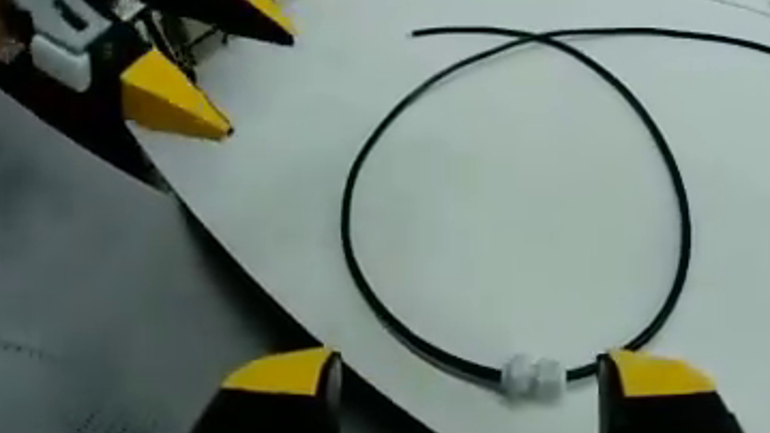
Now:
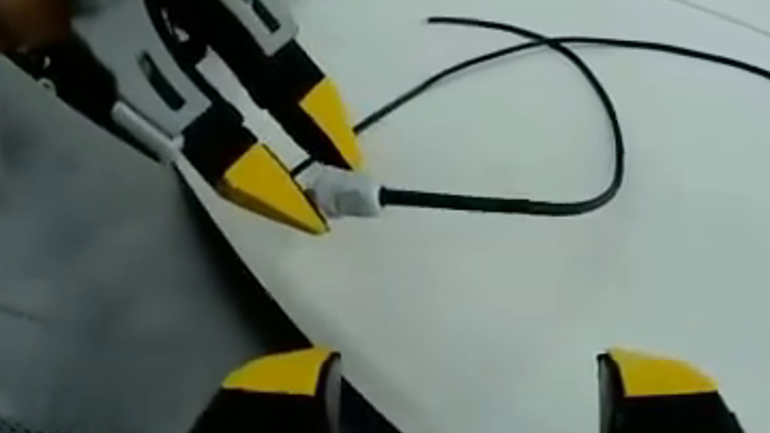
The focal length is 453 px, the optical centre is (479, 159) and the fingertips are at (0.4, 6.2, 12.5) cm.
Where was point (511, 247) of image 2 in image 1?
[515, 233]
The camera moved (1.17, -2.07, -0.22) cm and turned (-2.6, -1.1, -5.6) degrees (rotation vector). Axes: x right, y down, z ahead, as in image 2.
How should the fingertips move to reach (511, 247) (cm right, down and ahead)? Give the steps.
In image 1: (515, 233)
Lens distortion: small
With the camera's turn undone = (515, 233) rotated by (2.6, 1.1, 5.6) degrees = (517, 216)
Parallax in y = 216 − 247 = -31 px
Pixels from centre = 216 − 159 = 57 px
Depth = (focal length × move down − pixels from centre × move ahead) / parallax = (453 × (-2.07) − 57 × (-0.22)) / (-31) = (-937.71 − (-12.54)) / (-31) = -925.17 / (-31) = 29.8 cm
Right of the camera = (x − centre x) × depth / focal length = (511 − 479) × 29.8 / 453 = 2.1 cm
Down from the camera = (y − centre y) × depth / focal length = (247 − 159) × 29.8 / 453 = 5.8 cm
Offset = (right, down, depth) − fingertips = (2.1, 5.8, 29.8) − (0.4, 6.2, 12.5) = (1.7, -0.4, 17.3) cm
Between the fingers? no
